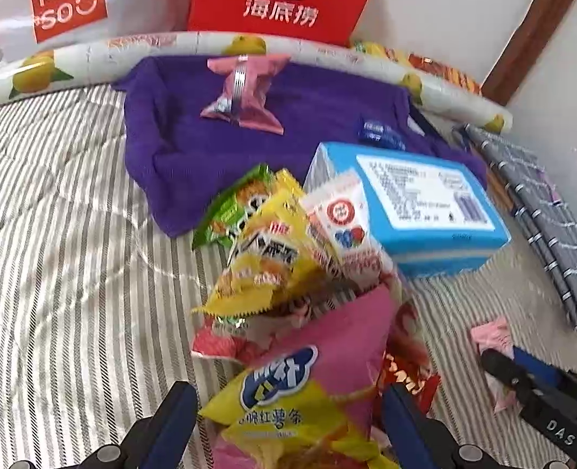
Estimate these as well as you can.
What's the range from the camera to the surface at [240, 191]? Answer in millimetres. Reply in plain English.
Along the camera's viewing axis, the surface at [240, 191] is 185mm out.
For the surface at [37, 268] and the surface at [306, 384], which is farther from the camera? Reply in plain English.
Looking at the surface at [37, 268] and the surface at [306, 384], the one further back is the surface at [37, 268].
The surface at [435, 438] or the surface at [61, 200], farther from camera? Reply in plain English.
Of the surface at [435, 438] and the surface at [61, 200], the one farther from the camera is the surface at [61, 200].
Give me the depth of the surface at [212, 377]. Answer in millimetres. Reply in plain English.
Measured from the camera, the surface at [212, 377] is 161mm away.
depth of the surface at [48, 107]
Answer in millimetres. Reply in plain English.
From the lens, the surface at [48, 107] is about 282mm away.
